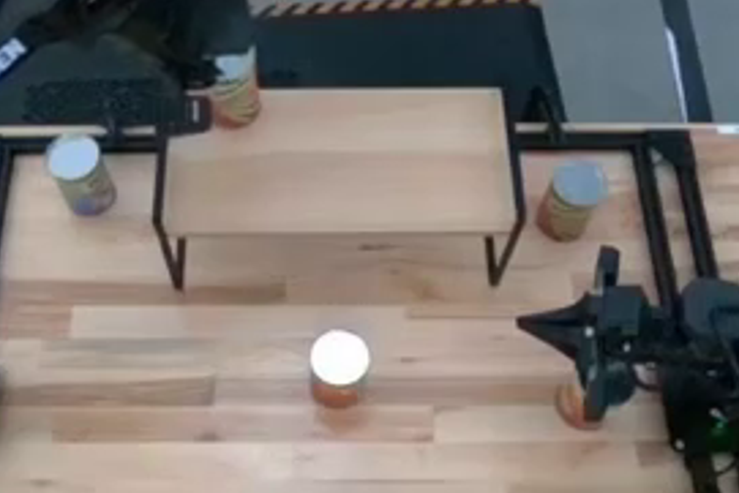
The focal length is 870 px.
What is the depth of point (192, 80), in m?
0.824
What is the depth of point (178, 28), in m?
0.772
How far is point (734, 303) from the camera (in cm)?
79.7
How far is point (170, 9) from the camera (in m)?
0.764
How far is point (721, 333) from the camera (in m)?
0.788
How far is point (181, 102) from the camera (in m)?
0.812
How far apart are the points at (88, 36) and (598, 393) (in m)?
0.579
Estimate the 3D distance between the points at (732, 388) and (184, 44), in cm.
65.0
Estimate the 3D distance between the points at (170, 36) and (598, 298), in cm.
50.5
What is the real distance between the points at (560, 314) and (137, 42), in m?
0.507
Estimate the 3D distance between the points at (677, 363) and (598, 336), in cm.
8.1
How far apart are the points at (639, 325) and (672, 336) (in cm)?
5.3
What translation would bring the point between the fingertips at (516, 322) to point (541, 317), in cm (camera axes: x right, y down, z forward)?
2.3, -0.7, -1.3
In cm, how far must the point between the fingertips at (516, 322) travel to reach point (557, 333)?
4.7
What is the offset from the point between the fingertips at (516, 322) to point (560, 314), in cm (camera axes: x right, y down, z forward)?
4.2, -1.0, -1.9
